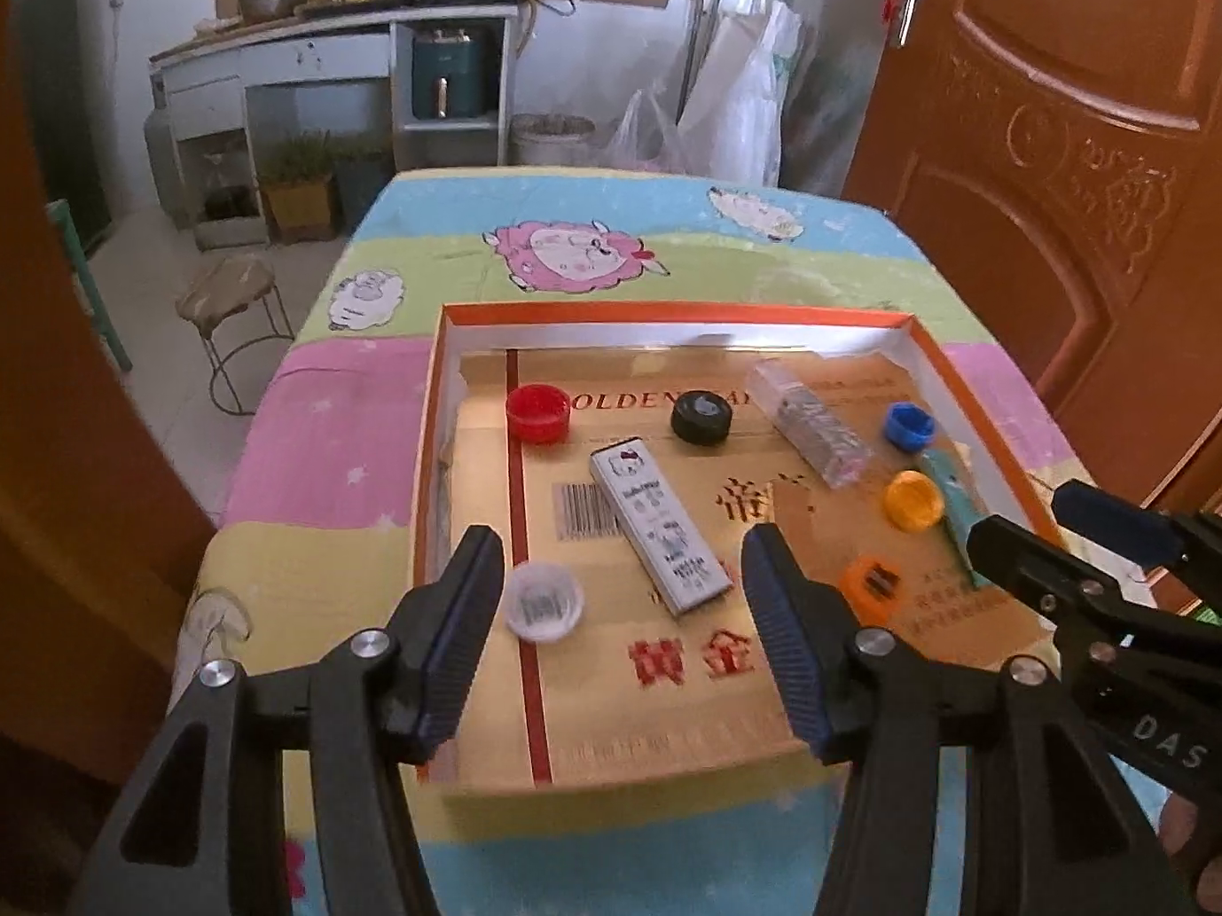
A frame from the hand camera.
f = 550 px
Input: Suppose the arm on whichever side of the frame is closer handles the sheep-print cloth at pixel (309,558). Is that the right-side arm?
Output: no
Input: To move the sheep-print cloth at pixel (309,558) closer to the middle of the picture, which way would it have to go, left or right?
Output: right
